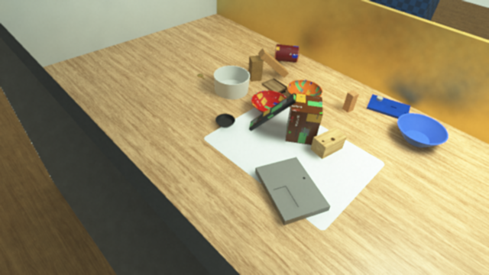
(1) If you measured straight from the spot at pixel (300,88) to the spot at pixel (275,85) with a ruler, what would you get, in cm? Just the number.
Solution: 10.6
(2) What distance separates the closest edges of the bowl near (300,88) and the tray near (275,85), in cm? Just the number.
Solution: 2.5
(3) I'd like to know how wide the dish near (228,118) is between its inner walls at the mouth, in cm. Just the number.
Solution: 6.6
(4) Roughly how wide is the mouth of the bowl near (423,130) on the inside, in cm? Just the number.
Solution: 15.6
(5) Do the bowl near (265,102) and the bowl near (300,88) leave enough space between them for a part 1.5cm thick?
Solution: Yes.
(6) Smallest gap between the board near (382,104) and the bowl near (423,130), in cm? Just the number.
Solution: 3.2
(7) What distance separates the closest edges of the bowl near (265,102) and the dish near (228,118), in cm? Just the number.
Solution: 8.2
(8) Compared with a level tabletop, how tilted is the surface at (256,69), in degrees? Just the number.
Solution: 89
